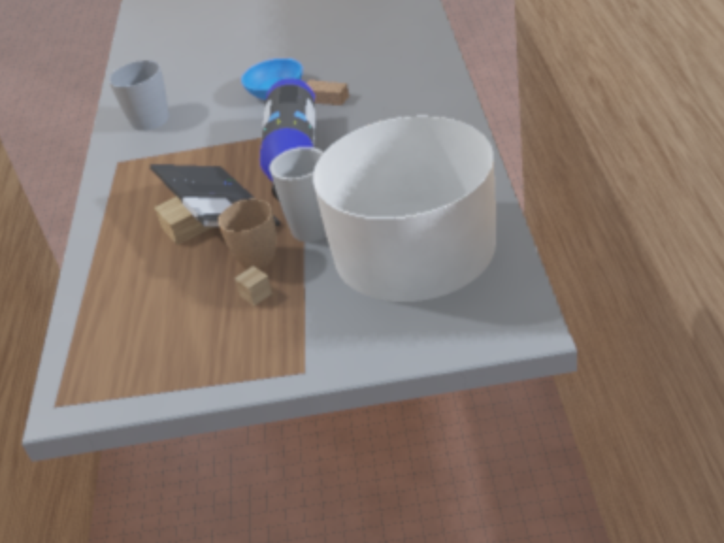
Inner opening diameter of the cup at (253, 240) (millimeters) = 55
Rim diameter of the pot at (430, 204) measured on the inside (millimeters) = 172
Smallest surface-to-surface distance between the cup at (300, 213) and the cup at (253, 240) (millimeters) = 16
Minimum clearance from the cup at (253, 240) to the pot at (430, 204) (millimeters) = 55
